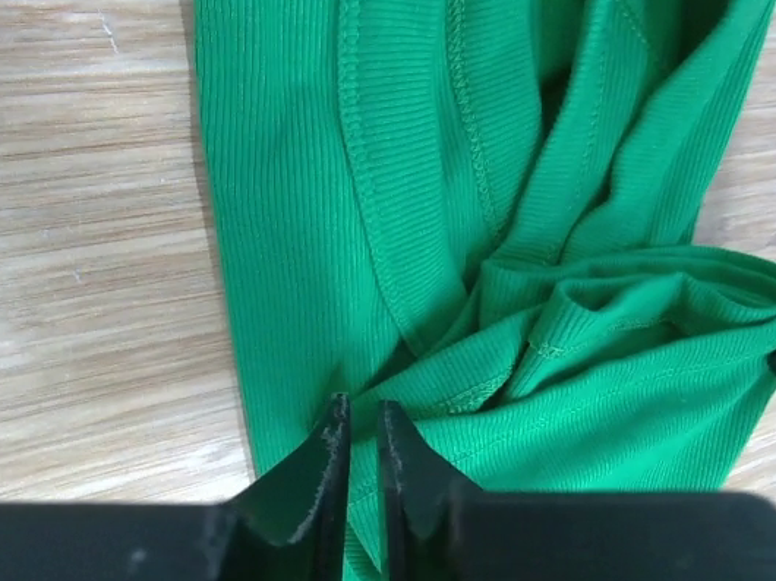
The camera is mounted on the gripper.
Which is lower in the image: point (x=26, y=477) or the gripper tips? point (x=26, y=477)
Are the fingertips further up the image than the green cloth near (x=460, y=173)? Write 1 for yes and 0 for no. 0
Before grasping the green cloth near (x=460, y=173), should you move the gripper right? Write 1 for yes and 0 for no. 1
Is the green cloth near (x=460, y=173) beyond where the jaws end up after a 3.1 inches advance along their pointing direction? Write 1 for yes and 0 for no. 0
